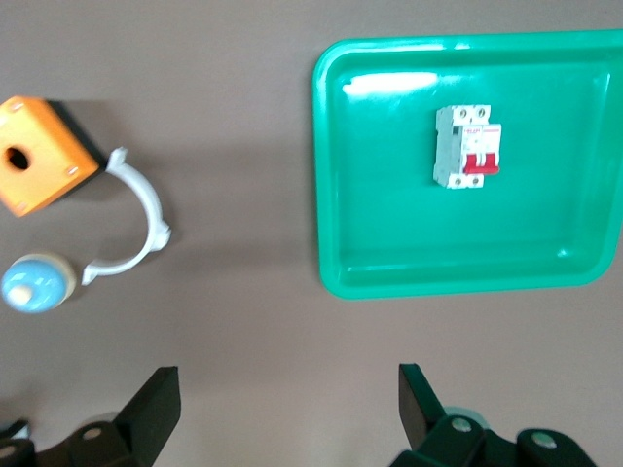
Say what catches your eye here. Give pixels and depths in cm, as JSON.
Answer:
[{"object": "shiny green rectangular tray", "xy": [331, 244], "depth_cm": 41.2}]

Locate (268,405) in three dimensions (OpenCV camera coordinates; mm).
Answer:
(-61, 226, 497)

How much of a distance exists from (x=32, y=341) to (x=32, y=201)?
0.21 meters

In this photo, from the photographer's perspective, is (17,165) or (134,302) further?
(134,302)

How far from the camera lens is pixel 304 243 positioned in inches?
16.89

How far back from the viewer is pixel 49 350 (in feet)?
1.49

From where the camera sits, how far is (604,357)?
0.50 m

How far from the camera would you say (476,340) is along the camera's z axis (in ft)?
1.58

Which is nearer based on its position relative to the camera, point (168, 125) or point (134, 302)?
point (168, 125)

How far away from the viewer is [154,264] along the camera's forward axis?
0.43 m

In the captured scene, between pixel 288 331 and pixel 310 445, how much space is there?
0.19m

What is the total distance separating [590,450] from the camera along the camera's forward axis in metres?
0.55

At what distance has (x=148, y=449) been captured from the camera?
12.1cm

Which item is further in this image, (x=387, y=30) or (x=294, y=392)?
(x=294, y=392)

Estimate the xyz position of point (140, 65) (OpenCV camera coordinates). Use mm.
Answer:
(-168, -165, 362)

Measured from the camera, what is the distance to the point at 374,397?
0.50 meters

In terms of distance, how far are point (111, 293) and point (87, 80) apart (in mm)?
231

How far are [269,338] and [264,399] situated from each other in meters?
0.09
